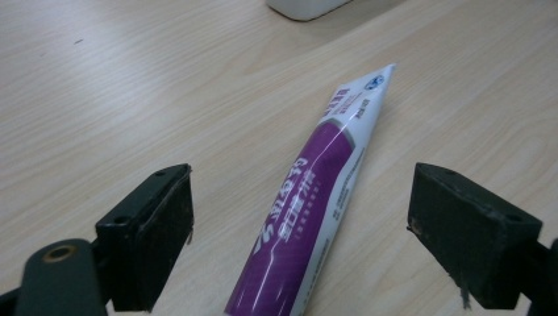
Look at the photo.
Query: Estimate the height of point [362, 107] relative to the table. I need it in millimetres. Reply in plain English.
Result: It's 29 millimeters up.
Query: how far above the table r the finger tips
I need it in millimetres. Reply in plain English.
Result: The drop is 50 millimeters.
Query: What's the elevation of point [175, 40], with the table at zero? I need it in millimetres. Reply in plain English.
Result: Its height is 0 millimeters.
